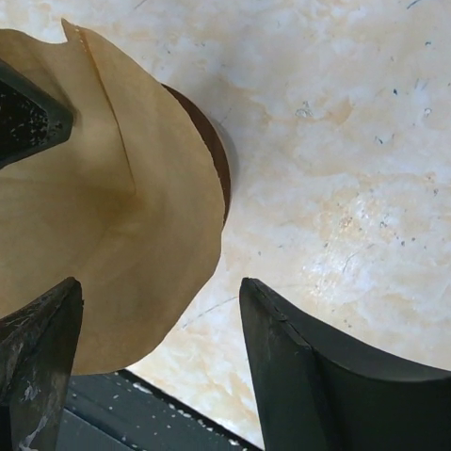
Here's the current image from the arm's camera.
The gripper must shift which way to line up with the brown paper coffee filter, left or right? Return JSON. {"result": "left"}
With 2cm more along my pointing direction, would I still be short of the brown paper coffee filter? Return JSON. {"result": true}
